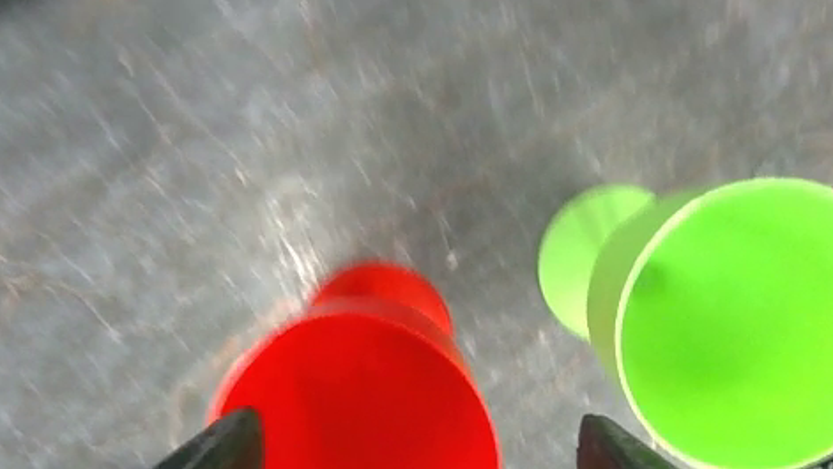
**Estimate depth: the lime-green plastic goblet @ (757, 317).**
Its depth is about 26.9 cm.

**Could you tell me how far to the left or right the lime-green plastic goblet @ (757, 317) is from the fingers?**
It comes to 11.7 cm to the right.

